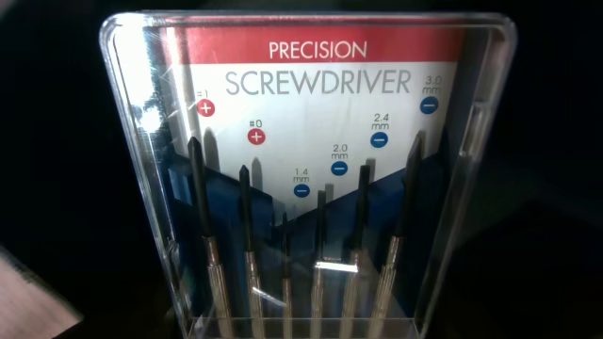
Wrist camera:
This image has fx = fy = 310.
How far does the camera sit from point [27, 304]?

~18.9 centimetres

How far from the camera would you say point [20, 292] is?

~18.7 centimetres

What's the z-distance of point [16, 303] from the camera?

~18.9 centimetres

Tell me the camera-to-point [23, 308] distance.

~19.0 centimetres

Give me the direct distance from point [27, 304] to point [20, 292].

~0.9 centimetres

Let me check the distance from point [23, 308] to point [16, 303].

~0.5 centimetres

